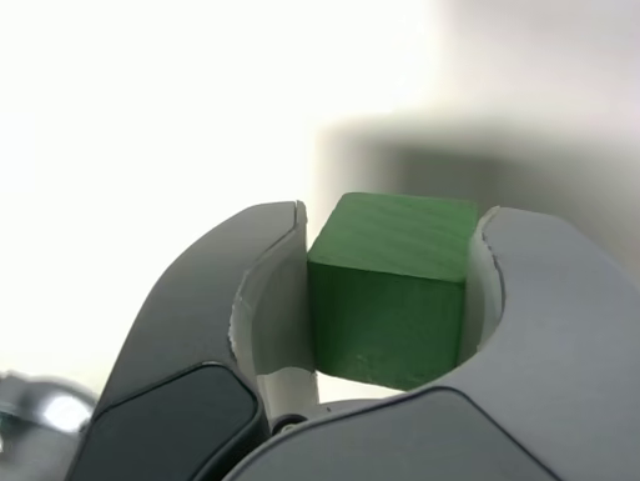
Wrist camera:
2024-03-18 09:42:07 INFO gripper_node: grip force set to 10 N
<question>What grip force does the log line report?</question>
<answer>The log line reports a grip force of 10 N.</answer>
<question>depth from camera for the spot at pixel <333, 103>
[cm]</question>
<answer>Approx. 20.6 cm</answer>
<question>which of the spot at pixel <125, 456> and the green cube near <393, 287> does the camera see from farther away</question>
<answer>The green cube near <393, 287></answer>
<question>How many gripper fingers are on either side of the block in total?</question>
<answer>There are two gripper fingers around the block.</answer>
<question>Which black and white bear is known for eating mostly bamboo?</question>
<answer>The giant panda is known for eating mostly bamboo.</answer>
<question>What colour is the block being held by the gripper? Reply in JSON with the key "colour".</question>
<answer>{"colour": "green"}</answer>
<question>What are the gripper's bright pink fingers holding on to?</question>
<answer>A block, but the fingers are grey, not pink.</answer>
